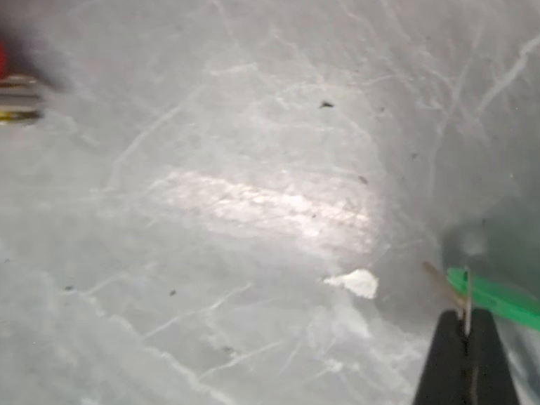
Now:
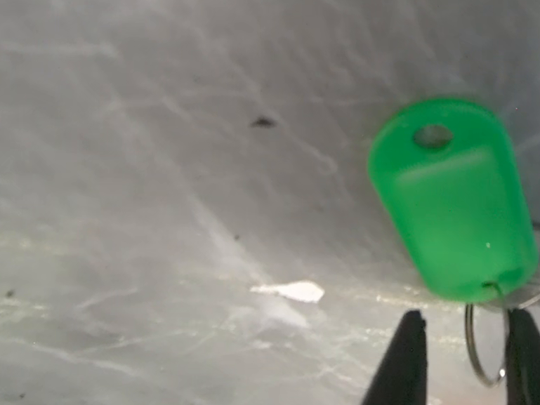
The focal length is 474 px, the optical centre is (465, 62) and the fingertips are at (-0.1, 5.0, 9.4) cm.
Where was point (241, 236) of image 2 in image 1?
[316, 215]
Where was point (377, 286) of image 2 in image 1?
[416, 275]
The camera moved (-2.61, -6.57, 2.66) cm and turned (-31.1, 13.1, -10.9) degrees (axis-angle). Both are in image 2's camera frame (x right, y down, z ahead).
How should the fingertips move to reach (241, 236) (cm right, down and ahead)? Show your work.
In image 1: (316, 215)
Lens distortion: small
With the camera's turn undone = (316, 215) rotated by (31.1, -13.1, 10.9) degrees = (181, -93)
Shift in y = -93 - 236 = -329 px
Pixels from centre = -93 - 62 = -155 px
Depth = (focal length * move down - pixels from centre * move ahead) / shift = (474 * (-6.57) - (-155) * 2.66) / (-329) = (-3114.18 - (-412.3)) / (-329) = -2701.88 / (-329) = 8.2 cm
Right of the camera: about -3.9 cm
Down from the camera: about 2.8 cm
Offset = (right, down, depth) - fingertips = (-3.9, 2.8, 8.2) - (-0.1, 5.0, 9.4) = (-3.8, -2.2, -1.2) cm
Between the fingers? no
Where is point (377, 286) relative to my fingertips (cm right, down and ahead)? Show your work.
In image 1: (416, 275)
Lens distortion: small
With the camera's turn undone = (416, 275) rotated by (31.1, -13.1, 10.9) degrees = (294, -14)
Shift in y = -14 - 286 = -300 px
Pixels from centre = -14 - 62 = -76 px
Depth = (focal length * move down - pixels from centre * move ahead) / shift = (474 * (-6.57) - (-76) * 2.66) / (-300) = (-3114.18 - (-202.16)) / (-300) = -2912.02 / (-300) = 9.7 cm
Right of the camera: about -1.8 cm
Down from the camera: about 4.3 cm
Offset = (right, down, depth) - fingertips = (-1.8, 4.3, 9.7) - (-0.1, 5.0, 9.4) = (-1.7, -0.7, 0.3) cm
Between the fingers? maybe
